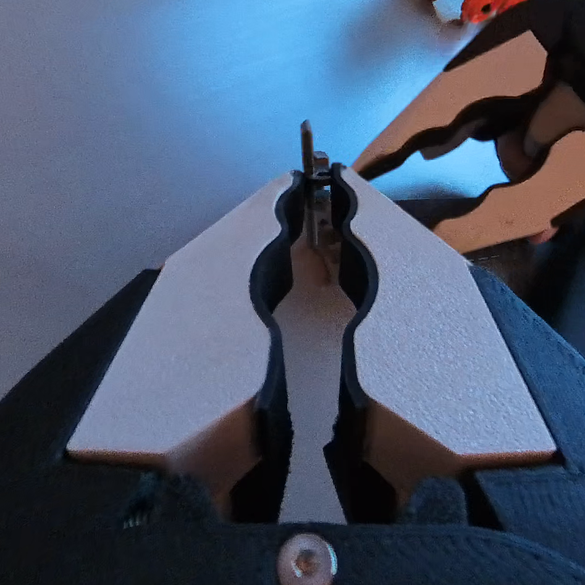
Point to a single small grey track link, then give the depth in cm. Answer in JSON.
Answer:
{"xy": [309, 151], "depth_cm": 14.0}

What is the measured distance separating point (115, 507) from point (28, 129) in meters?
0.151

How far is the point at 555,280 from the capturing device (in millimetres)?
269

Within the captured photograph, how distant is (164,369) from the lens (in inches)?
3.14

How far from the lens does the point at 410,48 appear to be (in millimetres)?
318

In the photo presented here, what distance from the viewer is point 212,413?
73 mm

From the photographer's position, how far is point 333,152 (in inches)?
9.54

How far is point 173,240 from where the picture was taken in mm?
183

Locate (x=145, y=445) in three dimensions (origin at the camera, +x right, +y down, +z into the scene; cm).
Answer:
(-1.9, 1.9, 7.0)

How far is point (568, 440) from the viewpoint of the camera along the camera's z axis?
0.220 ft

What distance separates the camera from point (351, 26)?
0.292 metres

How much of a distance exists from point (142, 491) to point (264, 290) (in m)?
0.041

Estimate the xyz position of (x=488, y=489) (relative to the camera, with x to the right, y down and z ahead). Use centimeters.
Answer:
(2.4, 2.3, 6.3)
